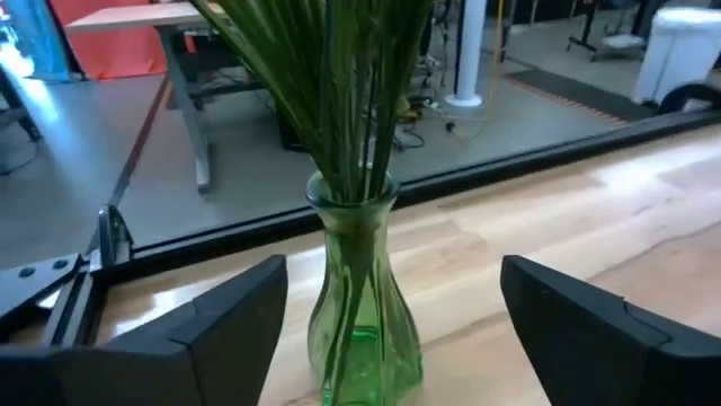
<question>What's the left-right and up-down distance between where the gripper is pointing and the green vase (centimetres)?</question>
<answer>Move the gripper 1.0 cm to the left and 5.9 cm down.</answer>
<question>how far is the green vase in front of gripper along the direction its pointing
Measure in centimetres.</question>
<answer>It's 3.6 cm.</answer>
